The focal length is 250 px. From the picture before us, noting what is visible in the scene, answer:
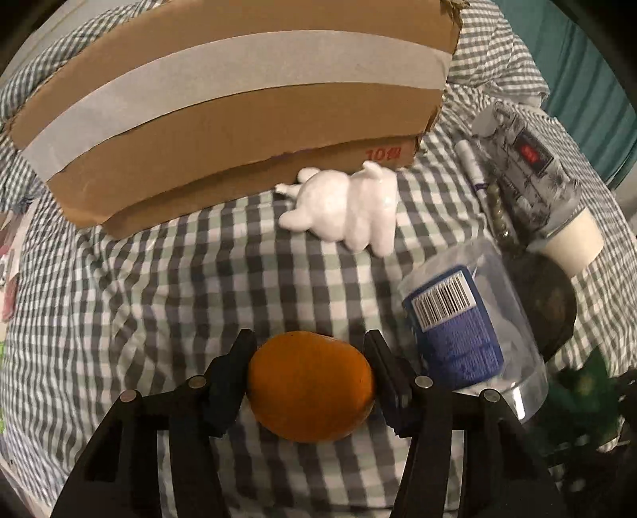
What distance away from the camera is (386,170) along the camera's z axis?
0.398ft

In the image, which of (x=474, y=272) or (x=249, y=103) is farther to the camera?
(x=474, y=272)

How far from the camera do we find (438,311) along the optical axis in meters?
0.087

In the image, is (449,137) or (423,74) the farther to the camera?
(449,137)

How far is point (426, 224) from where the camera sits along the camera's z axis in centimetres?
15.5

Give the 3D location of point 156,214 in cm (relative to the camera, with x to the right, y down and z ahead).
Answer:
(-11.2, -4.2, 15.1)

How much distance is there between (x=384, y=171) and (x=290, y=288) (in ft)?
0.273

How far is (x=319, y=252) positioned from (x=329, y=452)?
0.113m

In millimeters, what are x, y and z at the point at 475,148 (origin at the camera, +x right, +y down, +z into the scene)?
(159, -118, 173)

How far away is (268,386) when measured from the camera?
79 millimetres

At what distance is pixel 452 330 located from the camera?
8.2cm

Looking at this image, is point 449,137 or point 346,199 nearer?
point 346,199

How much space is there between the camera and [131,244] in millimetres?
159

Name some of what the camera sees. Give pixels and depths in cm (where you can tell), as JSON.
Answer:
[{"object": "white figurine", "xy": [350, 207], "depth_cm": 12.7}, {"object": "cardboard box", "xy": [223, 132], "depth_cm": 10.6}, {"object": "printed grey bottle", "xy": [534, 175]}, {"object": "grey-and-white checked cloth", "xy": [159, 279], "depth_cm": 14.3}, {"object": "white pen", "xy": [472, 169], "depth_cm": 17.3}, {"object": "orange", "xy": [311, 387], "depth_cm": 7.5}]

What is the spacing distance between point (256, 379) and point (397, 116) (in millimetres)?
161

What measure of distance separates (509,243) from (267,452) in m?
0.218

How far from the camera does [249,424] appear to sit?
0.107 metres

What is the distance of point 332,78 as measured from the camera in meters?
0.094
